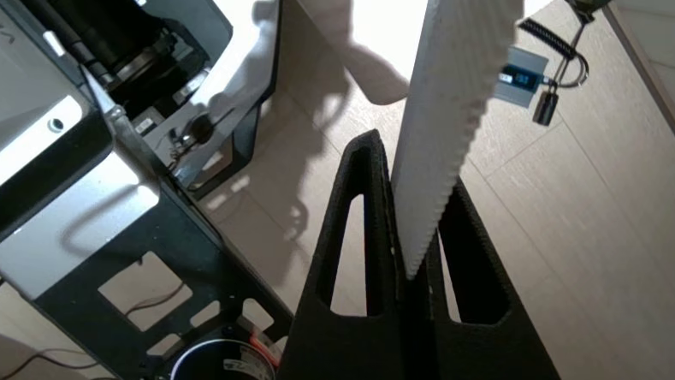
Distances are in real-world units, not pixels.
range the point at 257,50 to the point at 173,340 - 18 inches
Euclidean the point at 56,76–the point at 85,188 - 3 inches
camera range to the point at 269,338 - 18 inches
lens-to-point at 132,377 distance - 18 inches
